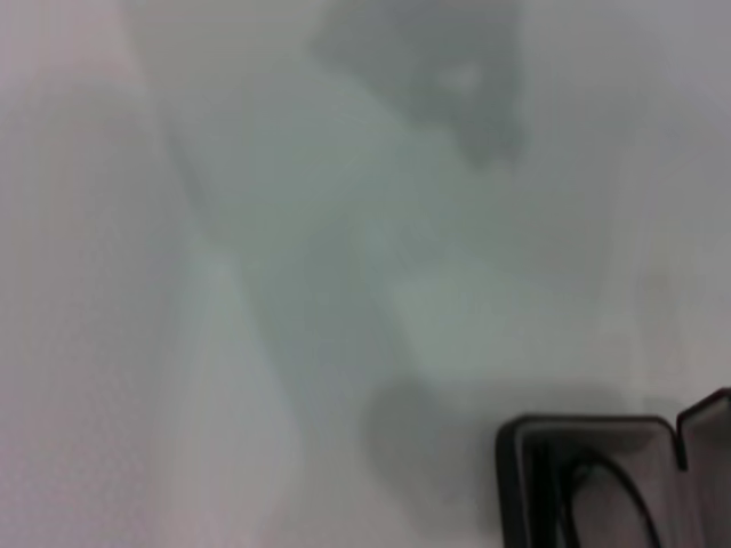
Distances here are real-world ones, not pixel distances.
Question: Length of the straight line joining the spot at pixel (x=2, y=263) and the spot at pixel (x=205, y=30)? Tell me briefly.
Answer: Roughly 5.2 in in a straight line.

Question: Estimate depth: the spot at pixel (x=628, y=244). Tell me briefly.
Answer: Maybe 12.4 in.

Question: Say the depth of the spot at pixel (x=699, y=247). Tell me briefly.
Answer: Somewhere near 12.9 in.

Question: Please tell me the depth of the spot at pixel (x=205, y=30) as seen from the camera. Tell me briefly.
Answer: 12.1 in, roughly.

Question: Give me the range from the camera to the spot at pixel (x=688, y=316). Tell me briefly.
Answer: About 12.3 in from the camera.

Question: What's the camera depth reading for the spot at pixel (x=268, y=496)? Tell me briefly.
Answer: It's 9.5 in away.

